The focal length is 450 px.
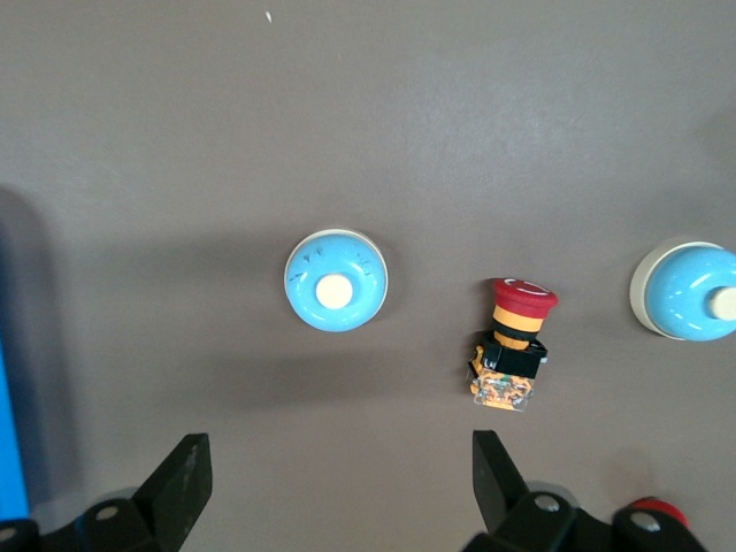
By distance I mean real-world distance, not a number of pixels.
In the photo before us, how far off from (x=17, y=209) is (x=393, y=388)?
0.864ft

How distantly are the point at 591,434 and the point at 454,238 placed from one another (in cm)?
16.9

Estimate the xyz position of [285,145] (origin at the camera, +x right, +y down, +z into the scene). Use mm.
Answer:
(-51, -80, 268)

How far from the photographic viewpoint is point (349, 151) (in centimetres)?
26.9

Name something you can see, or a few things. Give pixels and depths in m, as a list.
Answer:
- red push button (513,344): 0.266 m
- blue bell (335,282): 0.244 m

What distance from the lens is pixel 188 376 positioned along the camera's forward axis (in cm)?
29.6

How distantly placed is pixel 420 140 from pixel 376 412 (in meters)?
0.179

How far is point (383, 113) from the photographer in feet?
0.870

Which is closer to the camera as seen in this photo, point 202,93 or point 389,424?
point 202,93

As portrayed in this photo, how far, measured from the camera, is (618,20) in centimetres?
25.7

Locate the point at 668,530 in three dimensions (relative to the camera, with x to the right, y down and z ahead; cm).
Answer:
(6.2, 5.3, 9.2)

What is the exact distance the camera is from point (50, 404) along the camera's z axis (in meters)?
0.299

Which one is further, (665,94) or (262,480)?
(262,480)

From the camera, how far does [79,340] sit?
0.953 feet

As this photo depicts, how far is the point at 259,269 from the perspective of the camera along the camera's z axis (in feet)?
0.928

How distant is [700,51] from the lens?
26.0cm

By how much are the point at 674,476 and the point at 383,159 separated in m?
0.301
